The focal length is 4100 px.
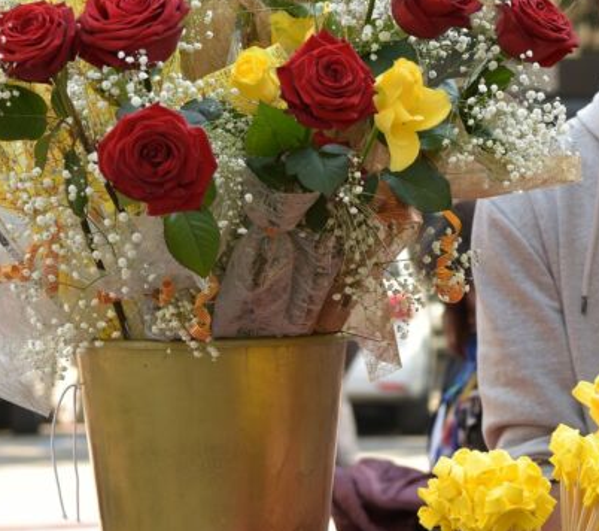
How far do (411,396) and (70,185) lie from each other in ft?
80.5

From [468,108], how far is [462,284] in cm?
28

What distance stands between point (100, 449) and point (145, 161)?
0.62 metres

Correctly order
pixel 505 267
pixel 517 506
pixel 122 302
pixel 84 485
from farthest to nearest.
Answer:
pixel 84 485 → pixel 505 267 → pixel 122 302 → pixel 517 506

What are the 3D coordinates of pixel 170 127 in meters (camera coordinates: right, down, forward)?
(-0.12, -0.13, 3.91)

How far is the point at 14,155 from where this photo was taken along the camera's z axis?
442 centimetres

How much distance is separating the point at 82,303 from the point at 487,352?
161 cm

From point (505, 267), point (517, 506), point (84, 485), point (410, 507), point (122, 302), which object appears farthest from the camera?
point (84, 485)

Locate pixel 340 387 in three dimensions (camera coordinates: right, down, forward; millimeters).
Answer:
(46, 136, 4602)

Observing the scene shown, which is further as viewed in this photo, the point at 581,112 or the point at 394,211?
the point at 581,112

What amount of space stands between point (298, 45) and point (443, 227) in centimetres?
40

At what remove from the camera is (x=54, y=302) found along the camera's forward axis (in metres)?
4.50

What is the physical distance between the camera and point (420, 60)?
4.39m

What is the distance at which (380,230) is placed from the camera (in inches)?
173

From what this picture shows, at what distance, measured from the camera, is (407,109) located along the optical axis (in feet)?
13.6

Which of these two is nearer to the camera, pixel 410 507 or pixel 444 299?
pixel 444 299

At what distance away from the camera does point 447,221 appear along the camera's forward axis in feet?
15.2

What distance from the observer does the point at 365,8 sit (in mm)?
4342

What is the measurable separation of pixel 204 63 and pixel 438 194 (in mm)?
341

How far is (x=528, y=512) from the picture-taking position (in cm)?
372

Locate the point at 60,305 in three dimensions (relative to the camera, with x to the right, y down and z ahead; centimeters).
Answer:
(-26, 4, 449)

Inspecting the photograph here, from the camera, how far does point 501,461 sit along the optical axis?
3746mm

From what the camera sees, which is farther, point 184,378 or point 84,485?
point 84,485
